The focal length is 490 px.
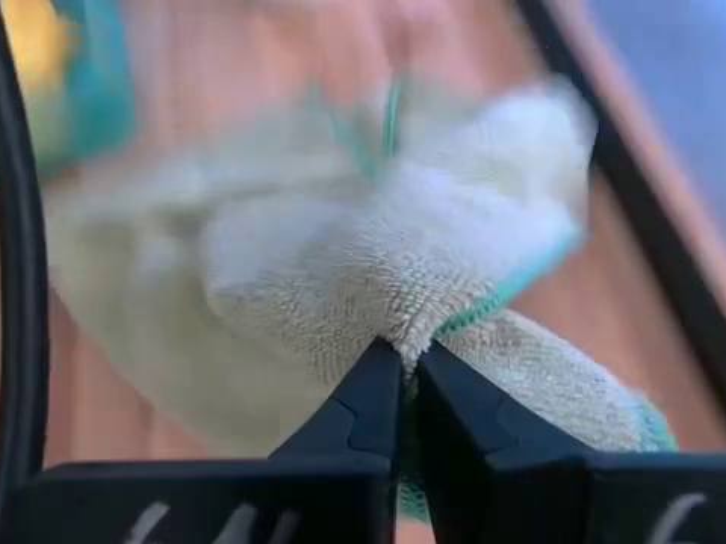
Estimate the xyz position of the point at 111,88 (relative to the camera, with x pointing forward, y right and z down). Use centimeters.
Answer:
(32.6, -16.9, -12.3)

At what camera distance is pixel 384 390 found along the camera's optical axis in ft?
0.25

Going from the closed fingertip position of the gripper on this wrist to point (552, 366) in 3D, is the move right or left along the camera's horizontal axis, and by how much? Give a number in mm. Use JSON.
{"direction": "right", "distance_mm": 41}

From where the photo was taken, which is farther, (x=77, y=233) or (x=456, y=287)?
(x=77, y=233)

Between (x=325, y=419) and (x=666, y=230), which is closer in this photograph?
(x=325, y=419)

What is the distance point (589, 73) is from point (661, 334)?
16.6 cm

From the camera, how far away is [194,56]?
0.36 metres

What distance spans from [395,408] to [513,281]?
2.68 inches

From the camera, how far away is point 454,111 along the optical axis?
30.5 cm

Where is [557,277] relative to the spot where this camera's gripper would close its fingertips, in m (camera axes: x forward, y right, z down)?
(0.149, 0.092, -0.016)

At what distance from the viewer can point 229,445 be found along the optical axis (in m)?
0.24

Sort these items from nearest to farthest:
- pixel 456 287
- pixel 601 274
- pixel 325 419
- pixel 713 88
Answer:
pixel 325 419, pixel 456 287, pixel 601 274, pixel 713 88

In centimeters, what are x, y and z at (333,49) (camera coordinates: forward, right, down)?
(34.2, -2.1, -15.6)

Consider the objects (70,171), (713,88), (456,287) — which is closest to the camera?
(456,287)

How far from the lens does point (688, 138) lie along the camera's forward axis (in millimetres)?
278

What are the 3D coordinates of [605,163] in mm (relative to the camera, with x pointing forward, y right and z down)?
(276, 137, -61)

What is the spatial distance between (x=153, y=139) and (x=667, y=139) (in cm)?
32.0

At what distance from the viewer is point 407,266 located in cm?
12.5

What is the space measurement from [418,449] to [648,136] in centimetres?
27.0

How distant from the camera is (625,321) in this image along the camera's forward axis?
0.806 ft

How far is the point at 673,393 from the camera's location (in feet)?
0.76

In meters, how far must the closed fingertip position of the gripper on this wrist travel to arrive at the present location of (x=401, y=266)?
0.03

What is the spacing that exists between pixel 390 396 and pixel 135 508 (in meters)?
0.04

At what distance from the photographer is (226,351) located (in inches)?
9.71

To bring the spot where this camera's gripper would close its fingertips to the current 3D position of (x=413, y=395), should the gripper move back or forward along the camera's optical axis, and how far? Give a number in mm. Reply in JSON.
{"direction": "back", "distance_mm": 18}

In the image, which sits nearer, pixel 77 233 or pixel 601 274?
pixel 601 274

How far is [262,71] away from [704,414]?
329 millimetres
